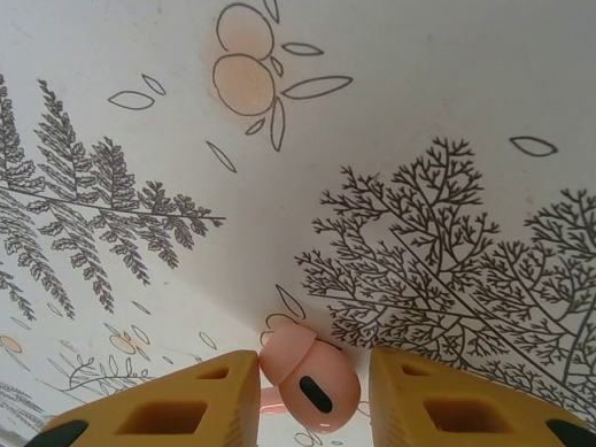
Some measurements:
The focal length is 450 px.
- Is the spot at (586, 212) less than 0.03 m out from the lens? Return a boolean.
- false
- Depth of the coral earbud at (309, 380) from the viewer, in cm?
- 8.7 cm.
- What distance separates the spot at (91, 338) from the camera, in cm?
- About 13.2 cm from the camera.
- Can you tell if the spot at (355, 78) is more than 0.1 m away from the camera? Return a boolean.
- false
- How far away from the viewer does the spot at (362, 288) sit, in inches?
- Depth: 3.2 in.
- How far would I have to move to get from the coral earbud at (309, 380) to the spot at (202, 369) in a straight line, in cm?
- Around 2.0 cm.
